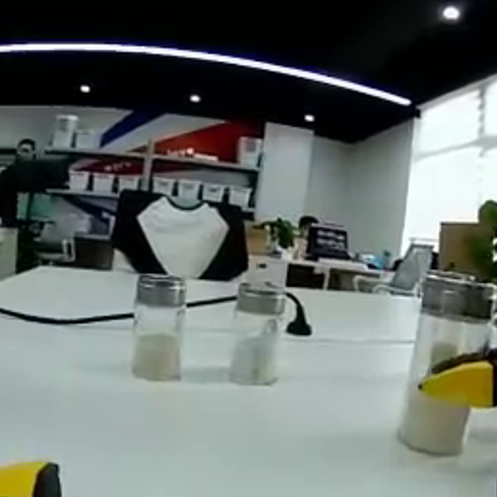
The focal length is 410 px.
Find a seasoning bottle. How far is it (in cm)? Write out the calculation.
Position in the image: (160, 293)
Endpoints: (133, 328), (182, 328)
Size in the image = 182 − 133 = 49 px
Physical size ≈ 4.3 cm
Distance from the camera = focal length × physical size / size in the image = 410 × 4.3 / 49 = 36.0 cm
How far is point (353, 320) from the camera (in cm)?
75.5
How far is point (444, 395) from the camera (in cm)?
22.9
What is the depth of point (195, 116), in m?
5.06
